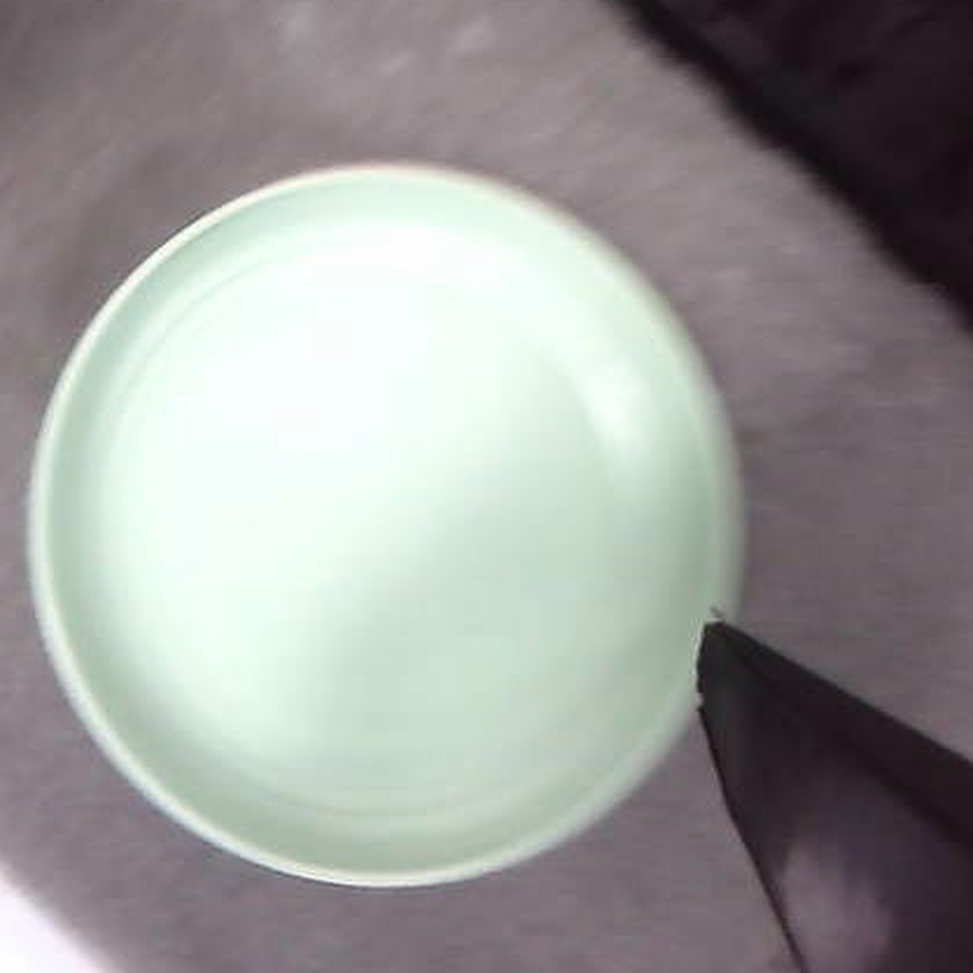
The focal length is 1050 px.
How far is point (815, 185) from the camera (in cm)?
37.7
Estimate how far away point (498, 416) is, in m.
0.335
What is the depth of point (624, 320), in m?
0.327
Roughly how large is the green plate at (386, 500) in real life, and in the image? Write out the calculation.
True span ≈ 20.0 cm
Edges: (385, 166), (385, 883)
Span in pixels = 883 - 166 = 717 px
